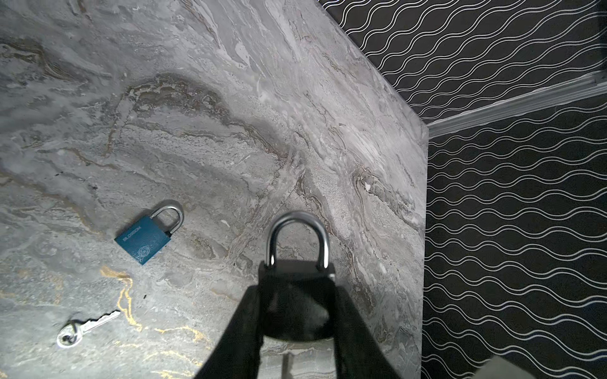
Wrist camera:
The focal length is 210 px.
**Question:** Looking at the dark padlock at (296, 283), how wide is it?
(1) 0.031 meters (2) 0.020 meters
**Answer:** (1)

**Question:** Would the blue padlock at (144, 238) go between two walls 0.08 meters apart?
(1) Yes (2) No
**Answer:** (1)

**Question:** Depth to the blue padlock at (144, 238), please.
(1) 0.922 meters (2) 0.224 meters (3) 0.454 meters
**Answer:** (2)

**Question:** At what distance from the camera does the silver shackle at (298, 216) appear?
(1) 0.123 meters (2) 0.084 meters
**Answer:** (2)

